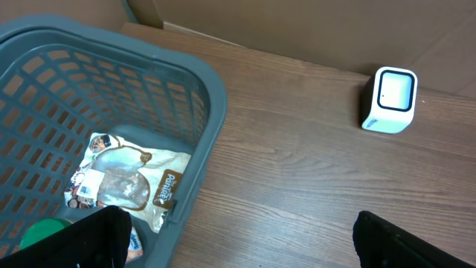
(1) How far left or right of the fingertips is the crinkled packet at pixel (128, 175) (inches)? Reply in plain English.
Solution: Lining my fingers up with the crinkled packet at pixel (128, 175) takes a sideways move of 8.1 in left.
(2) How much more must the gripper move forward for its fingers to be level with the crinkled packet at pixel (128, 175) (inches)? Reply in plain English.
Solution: The forward offset of the crinkled packet at pixel (128, 175) from the gripper's fingertips along the gripper's pointing direction is 11.8 in.
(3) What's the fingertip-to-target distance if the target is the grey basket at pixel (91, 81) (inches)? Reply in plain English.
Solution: Measured at the fingertips, my distance to the grey basket at pixel (91, 81) is 14.9 in.
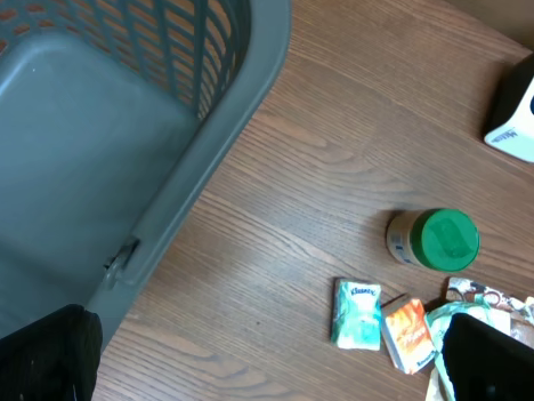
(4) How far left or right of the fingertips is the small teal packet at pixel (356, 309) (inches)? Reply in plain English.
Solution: Lining my fingers up with the small teal packet at pixel (356, 309) takes a sideways move of 3.9 in right.
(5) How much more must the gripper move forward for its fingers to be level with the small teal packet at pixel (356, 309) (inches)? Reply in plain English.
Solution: The forward offset of the small teal packet at pixel (356, 309) from the gripper's fingertips along the gripper's pointing direction is 9.7 in.
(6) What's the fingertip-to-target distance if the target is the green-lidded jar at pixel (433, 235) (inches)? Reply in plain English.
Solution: Measured at the fingertips, my distance to the green-lidded jar at pixel (433, 235) is 13.0 in.
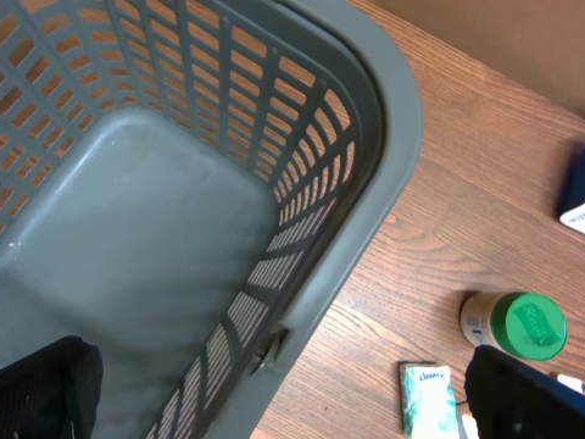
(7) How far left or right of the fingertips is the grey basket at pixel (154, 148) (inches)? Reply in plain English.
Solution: Lining my fingers up with the grey basket at pixel (154, 148) takes a sideways move of 5.4 in left.
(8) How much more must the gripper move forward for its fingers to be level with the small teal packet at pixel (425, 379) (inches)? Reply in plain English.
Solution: The forward offset of the small teal packet at pixel (425, 379) from the gripper's fingertips along the gripper's pointing direction is 9.1 in.
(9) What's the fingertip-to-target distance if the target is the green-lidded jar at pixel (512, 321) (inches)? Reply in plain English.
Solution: Measured at the fingertips, my distance to the green-lidded jar at pixel (512, 321) is 14.7 in.
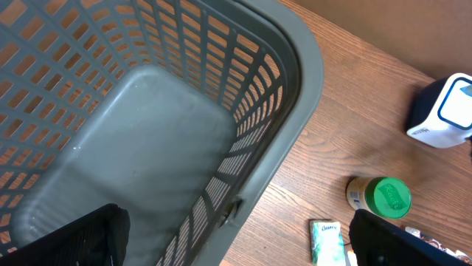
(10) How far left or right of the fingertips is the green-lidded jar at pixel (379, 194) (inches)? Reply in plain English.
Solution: Lining my fingers up with the green-lidded jar at pixel (379, 194) takes a sideways move of 9.1 in right.
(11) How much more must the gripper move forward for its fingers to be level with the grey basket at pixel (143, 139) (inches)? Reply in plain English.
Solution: The forward offset of the grey basket at pixel (143, 139) from the gripper's fingertips along the gripper's pointing direction is 11.8 in.
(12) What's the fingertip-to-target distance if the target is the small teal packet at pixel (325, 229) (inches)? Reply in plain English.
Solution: Measured at the fingertips, my distance to the small teal packet at pixel (325, 229) is 15.2 in.
